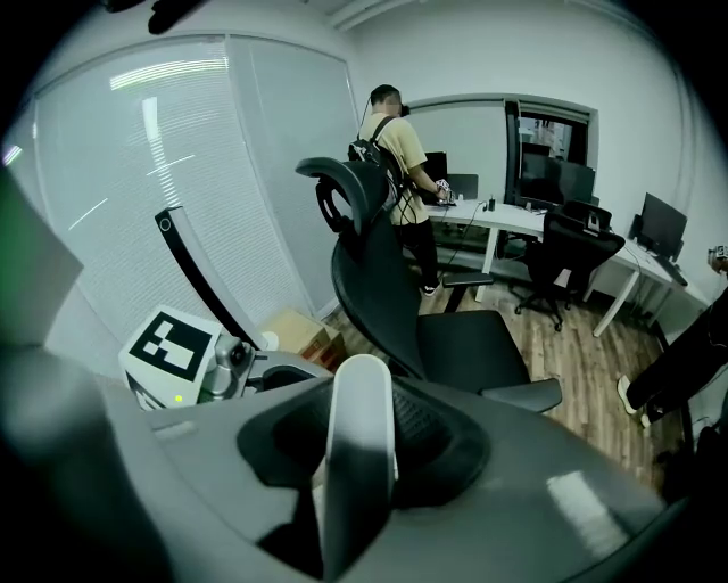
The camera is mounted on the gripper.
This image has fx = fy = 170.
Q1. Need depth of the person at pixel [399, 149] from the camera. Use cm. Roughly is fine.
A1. 86

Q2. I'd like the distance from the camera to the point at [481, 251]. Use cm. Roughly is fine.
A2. 195

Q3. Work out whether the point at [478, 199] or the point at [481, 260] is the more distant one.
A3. point at [481, 260]

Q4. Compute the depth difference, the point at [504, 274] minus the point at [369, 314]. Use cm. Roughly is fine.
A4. 132

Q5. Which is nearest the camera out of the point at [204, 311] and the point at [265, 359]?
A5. point at [265, 359]

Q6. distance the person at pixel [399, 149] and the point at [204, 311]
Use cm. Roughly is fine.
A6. 153

